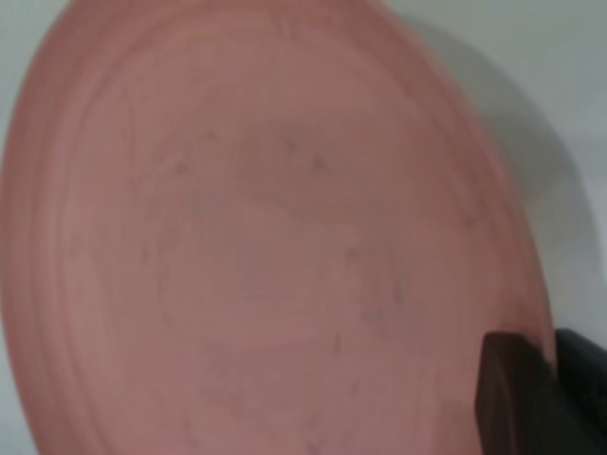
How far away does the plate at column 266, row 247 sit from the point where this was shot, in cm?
17.0cm
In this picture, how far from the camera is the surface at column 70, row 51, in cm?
19.2cm
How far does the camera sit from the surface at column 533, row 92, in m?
0.171m
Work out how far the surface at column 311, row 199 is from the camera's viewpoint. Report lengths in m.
0.161m
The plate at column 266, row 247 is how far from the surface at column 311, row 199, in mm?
21mm
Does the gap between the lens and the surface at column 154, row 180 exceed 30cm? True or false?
False
